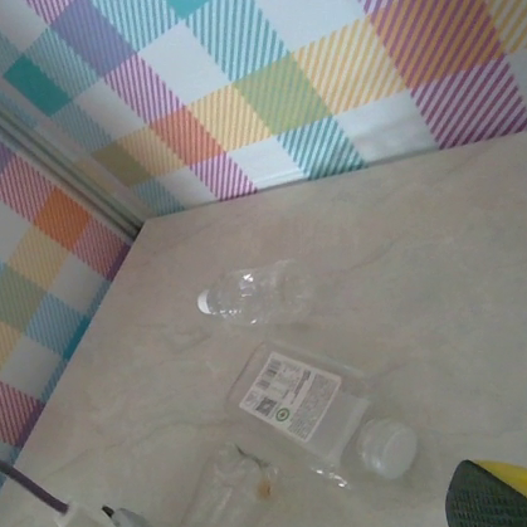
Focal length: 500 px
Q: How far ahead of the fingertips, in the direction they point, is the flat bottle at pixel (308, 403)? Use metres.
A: Along the gripper's pointing direction, the flat bottle at pixel (308, 403) lies ahead of the fingertips by 0.255 meters.
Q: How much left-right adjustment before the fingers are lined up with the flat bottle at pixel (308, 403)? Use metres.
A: Centering the tool tip on the flat bottle at pixel (308, 403) calls for a sideways translation of 0.089 meters right.
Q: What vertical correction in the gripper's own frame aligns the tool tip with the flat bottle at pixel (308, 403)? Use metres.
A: The gripper's vertical error to the flat bottle at pixel (308, 403), expressed in its own frame, is 0.175 meters down.
